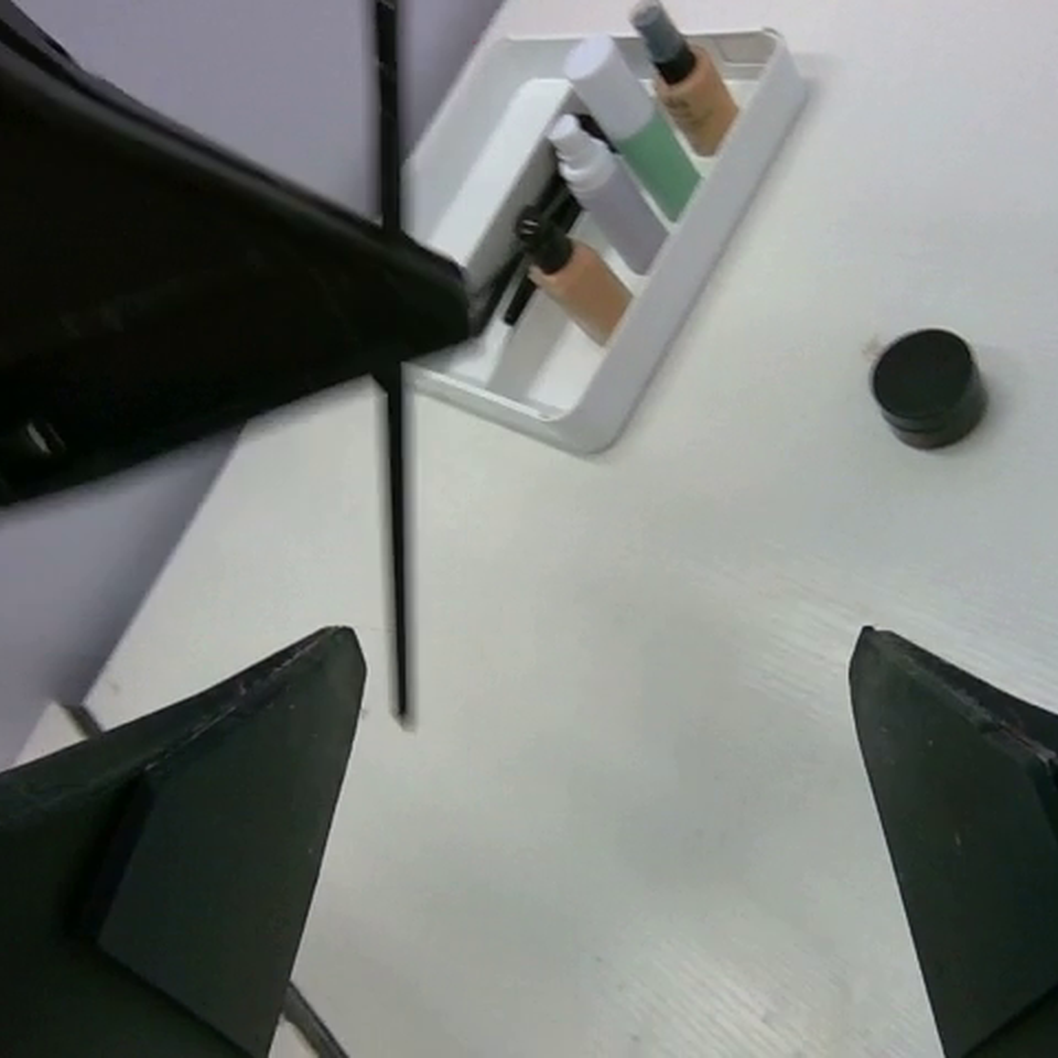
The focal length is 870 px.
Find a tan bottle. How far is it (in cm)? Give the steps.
Pixel: (571, 274)
Opposite edges: (519, 223), (617, 318)
Size in pixels = sqrt((617 - 519)**2 + (318 - 223)**2) = 136 px
Actual size ~ 7.5 cm
Distance from the camera = focal length * actual size / size in pixels = 870 * 7.5 / 136 = 48.0 cm
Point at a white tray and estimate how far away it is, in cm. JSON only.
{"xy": [536, 380], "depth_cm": 54.2}
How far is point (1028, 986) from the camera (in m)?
0.086
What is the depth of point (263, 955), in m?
0.110
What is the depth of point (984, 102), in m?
0.449
